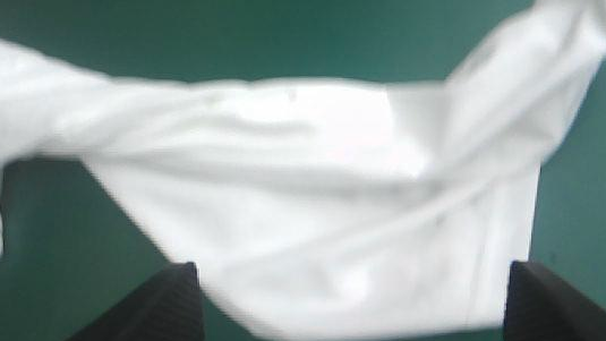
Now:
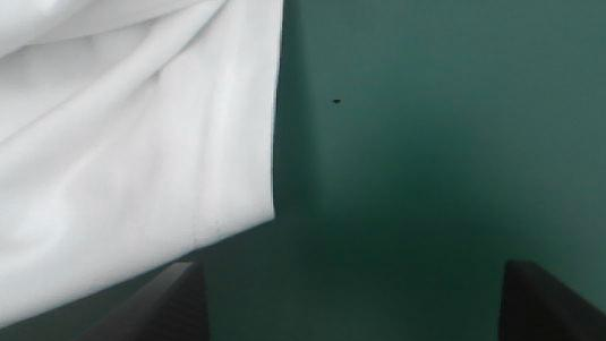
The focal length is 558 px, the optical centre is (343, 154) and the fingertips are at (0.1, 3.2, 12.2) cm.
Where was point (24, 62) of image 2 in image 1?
[354, 192]
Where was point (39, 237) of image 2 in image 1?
[349, 296]
